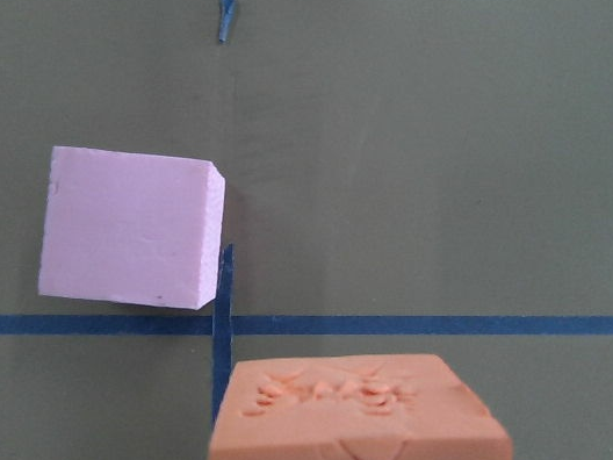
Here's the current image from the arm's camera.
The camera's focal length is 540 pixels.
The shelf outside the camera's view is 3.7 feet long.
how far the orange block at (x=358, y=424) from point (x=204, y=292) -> 12.7 cm
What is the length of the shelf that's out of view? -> 3.7 feet
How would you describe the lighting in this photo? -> The lighting is soft and rather dim.
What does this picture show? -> A pinkish-purple block sits on a grey surface marked with blue lines, with a salmon-orange, block-like object at the bottom edge.
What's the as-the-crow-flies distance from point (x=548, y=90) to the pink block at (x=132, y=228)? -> 22.7 cm
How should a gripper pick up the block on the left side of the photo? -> Grip it gently by opposite sides.
